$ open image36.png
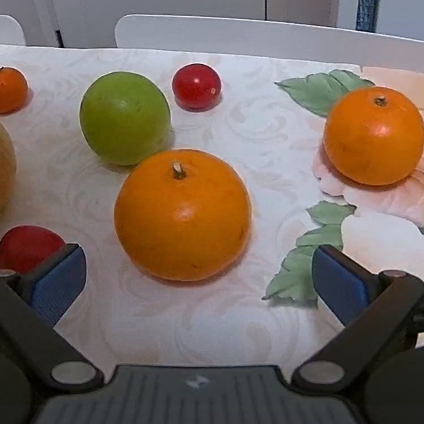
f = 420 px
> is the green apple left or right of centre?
left
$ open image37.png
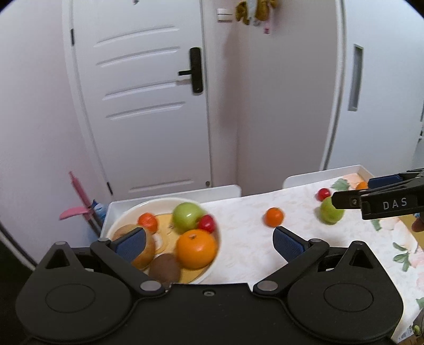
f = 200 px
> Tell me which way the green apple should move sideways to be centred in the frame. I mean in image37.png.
left
